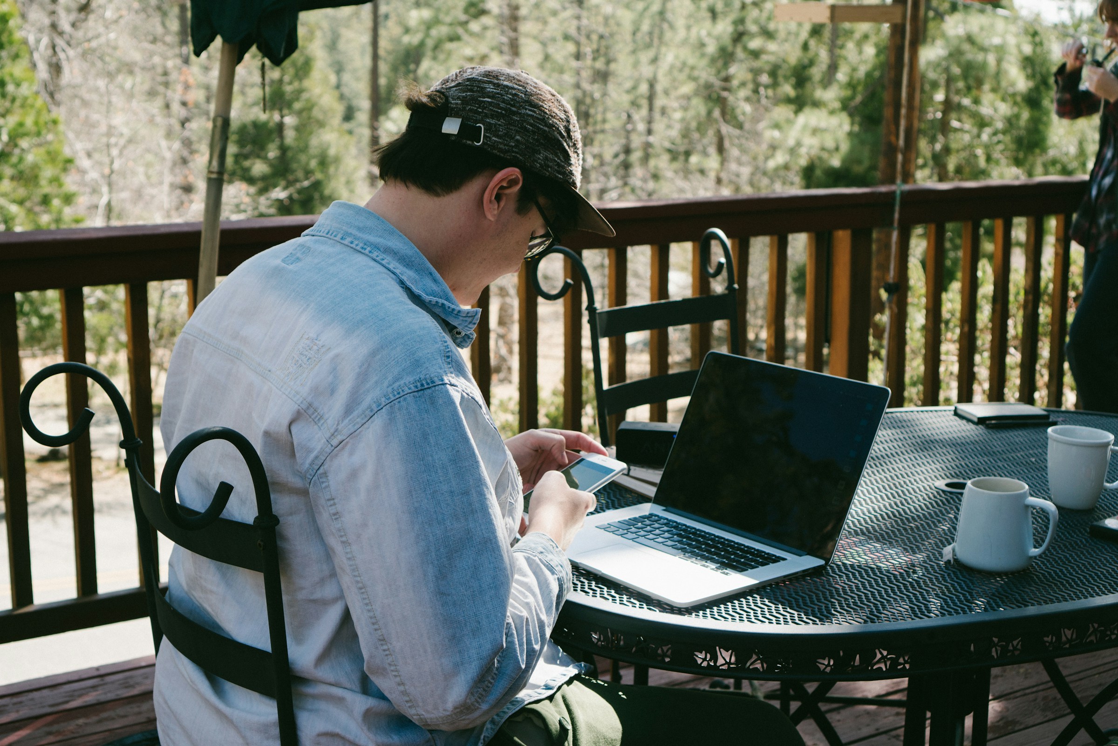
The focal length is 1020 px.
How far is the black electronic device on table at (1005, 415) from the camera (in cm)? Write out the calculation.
Opposite edges: (955, 414), (1049, 414)
True span ≈ 19.5 cm
Span in pixels = 1049 − 955 = 94 px
Depth = focal length × true span / span in pixels = 1020 × 19.5 / 94 = 211.6 cm
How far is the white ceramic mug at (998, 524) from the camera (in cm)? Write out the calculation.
Opposite edges: (957, 524), (1057, 524)
True span ≈ 12.9 cm
Span in pixels = 1057 − 957 = 100 px
Depth = focal length × true span / span in pixels = 1020 × 12.9 / 100 = 131.6 cm
